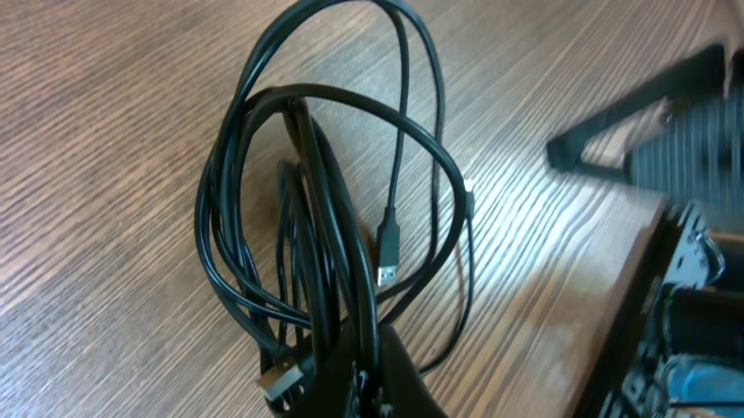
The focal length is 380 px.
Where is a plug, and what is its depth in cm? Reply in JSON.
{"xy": [388, 230], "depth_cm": 23.1}
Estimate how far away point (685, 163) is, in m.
0.101
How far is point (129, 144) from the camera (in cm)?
17.5
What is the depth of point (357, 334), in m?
0.080
